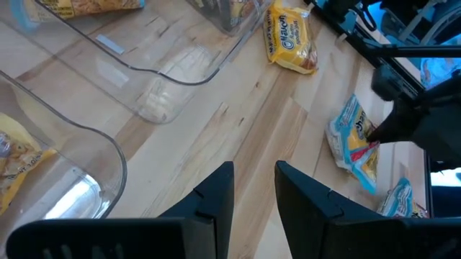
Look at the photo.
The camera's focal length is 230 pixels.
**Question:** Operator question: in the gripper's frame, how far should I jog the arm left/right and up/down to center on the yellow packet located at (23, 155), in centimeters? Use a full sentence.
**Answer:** The sideways and vertical offset from the gripper's axis to the yellow packet located at (23, 155) is 17.7 centimeters left and 2.5 centimeters down.

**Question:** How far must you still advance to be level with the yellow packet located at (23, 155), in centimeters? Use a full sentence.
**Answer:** The approach-axis offset between the TCP and the yellow packet located at (23, 155) is 7.0 centimeters.

